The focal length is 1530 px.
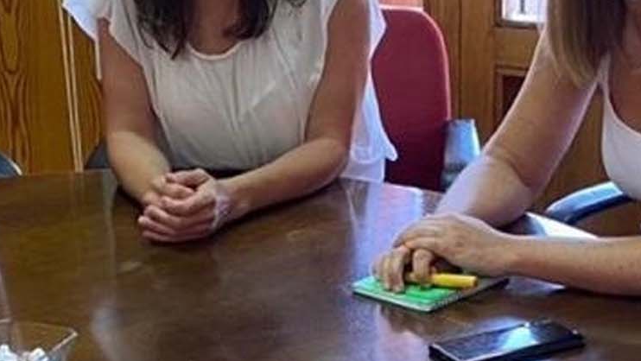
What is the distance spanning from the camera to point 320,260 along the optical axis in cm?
185

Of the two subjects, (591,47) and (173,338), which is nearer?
(173,338)

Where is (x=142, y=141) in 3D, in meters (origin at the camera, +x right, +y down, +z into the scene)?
(-0.26, -0.06, 2.26)

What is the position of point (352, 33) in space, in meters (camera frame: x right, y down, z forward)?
(0.05, -0.21, 2.23)

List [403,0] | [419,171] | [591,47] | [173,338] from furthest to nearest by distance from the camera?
[403,0] > [419,171] > [591,47] > [173,338]

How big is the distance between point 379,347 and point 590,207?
2.27 feet

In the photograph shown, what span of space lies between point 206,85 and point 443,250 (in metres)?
0.63

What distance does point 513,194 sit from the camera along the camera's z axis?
79.3 inches

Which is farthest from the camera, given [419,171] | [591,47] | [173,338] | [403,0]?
[403,0]

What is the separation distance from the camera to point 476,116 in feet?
9.89

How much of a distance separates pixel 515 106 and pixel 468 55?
0.88 metres

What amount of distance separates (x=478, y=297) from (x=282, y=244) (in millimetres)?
292

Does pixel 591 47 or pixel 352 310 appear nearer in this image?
pixel 352 310

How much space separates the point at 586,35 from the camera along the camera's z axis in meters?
2.02

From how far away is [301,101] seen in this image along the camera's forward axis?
225 cm

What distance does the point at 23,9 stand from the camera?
3535 millimetres

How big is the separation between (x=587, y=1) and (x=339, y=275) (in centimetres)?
51

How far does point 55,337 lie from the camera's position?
1.61 meters

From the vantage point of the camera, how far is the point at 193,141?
7.54 feet

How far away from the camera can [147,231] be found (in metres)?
1.94

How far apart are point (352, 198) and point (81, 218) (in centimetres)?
37

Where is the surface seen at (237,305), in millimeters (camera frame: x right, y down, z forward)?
(-94, 141, 1724)

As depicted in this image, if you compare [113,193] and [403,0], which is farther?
[403,0]
